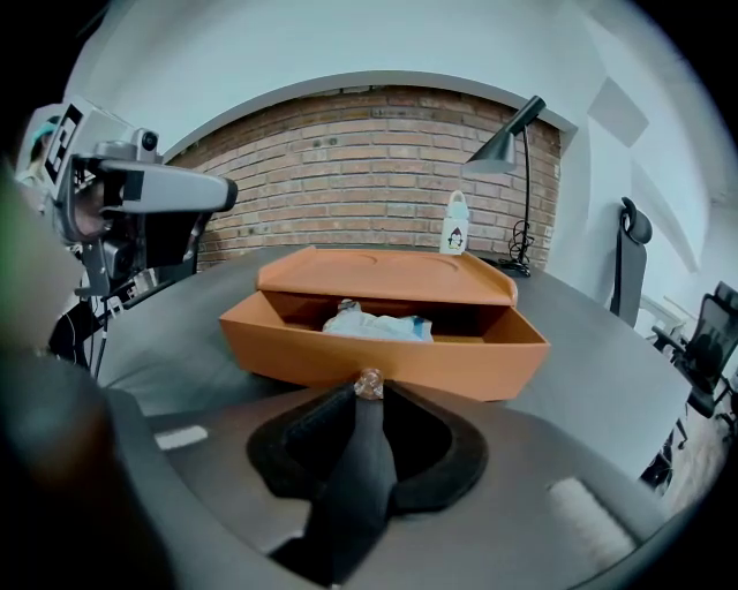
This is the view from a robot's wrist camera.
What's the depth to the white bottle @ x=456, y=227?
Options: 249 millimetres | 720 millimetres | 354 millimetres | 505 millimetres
505 millimetres
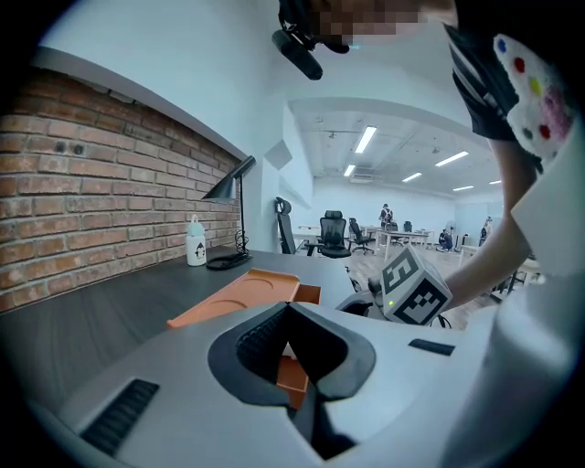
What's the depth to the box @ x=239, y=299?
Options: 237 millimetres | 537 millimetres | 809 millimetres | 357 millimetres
237 millimetres
